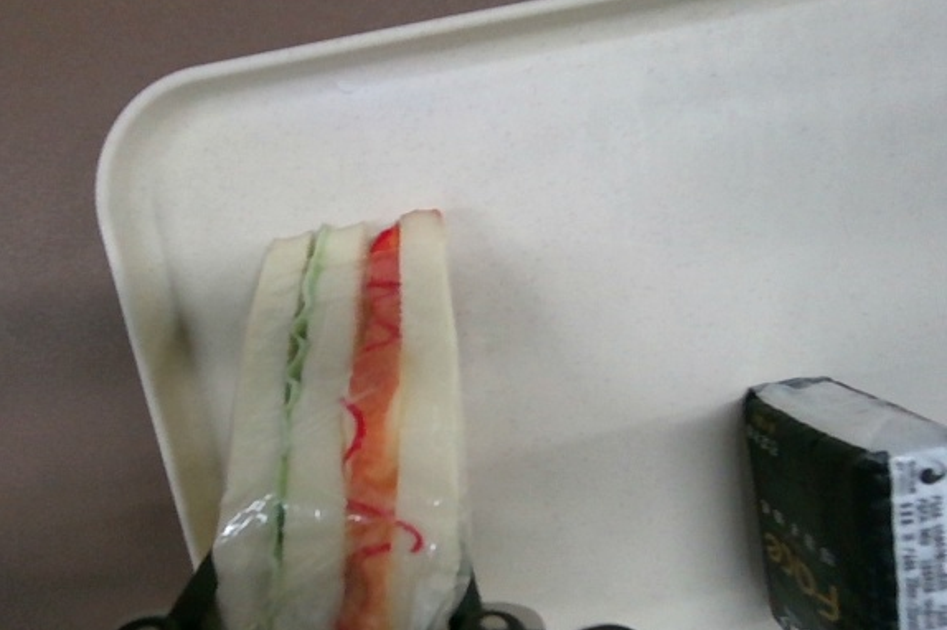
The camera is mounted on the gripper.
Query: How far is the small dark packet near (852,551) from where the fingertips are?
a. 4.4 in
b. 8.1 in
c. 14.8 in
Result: a
